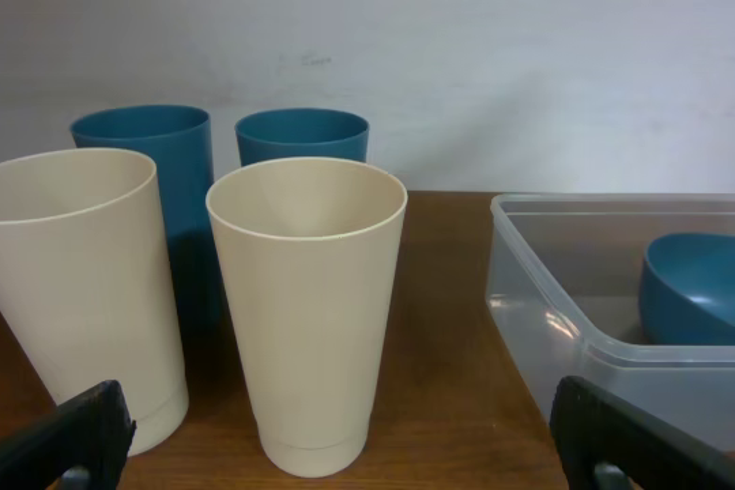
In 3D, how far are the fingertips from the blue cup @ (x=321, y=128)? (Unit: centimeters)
approximately 27 cm
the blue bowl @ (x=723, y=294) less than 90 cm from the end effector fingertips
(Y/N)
Y
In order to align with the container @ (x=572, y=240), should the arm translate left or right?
right
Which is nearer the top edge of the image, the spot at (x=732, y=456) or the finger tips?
the finger tips
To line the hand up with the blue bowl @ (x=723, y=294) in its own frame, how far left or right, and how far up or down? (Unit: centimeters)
right by 33 cm / down by 13 cm
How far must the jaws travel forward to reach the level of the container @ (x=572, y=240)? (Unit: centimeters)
approximately 28 cm
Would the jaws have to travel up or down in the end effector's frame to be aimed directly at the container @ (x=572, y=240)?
down
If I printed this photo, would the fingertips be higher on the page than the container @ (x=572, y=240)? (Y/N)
N
